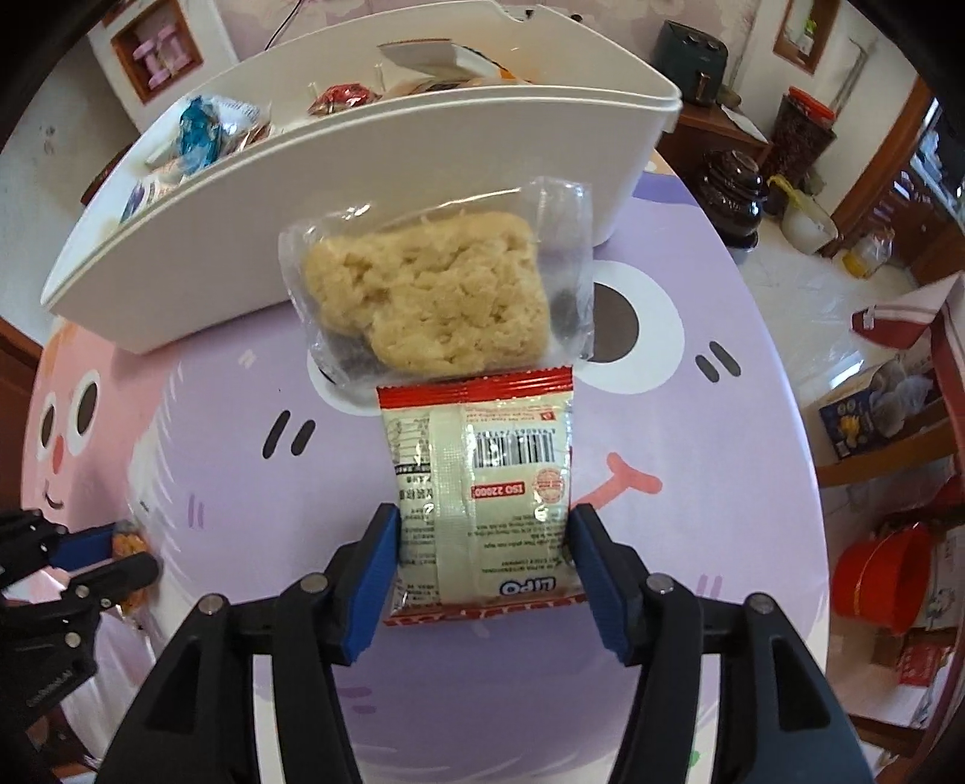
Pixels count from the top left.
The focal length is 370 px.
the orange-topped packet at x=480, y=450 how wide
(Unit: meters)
Roughly 0.053 meters.

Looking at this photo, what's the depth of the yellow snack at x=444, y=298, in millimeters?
Roughly 109 millimeters.

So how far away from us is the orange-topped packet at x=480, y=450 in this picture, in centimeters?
Roughly 11.4 centimeters.

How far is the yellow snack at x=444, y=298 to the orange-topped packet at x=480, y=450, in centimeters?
Roughly 4.9 centimeters.

